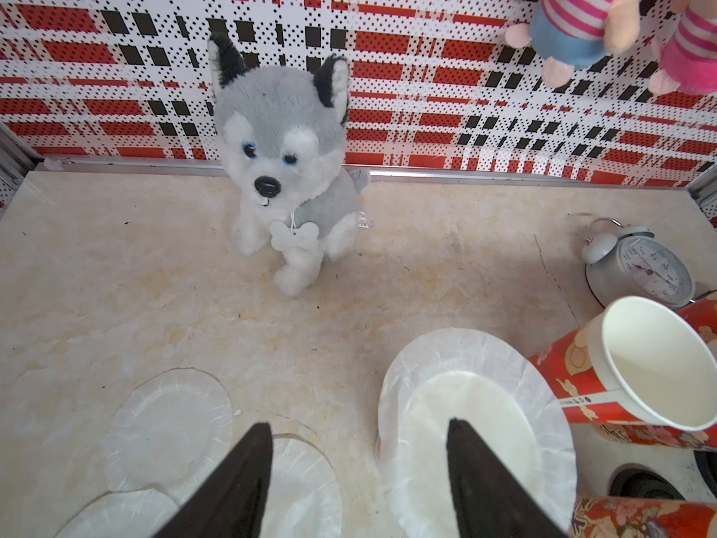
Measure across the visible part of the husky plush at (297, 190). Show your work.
Physical size: about 21.4 cm
Opposite edges: (279, 66), (311, 282)
Size in pixels = sqrt((311 - 279)^2 + (282 - 66)^2) = 218 px
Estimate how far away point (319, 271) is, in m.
0.386
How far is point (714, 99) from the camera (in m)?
0.475
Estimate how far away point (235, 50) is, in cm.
24.8
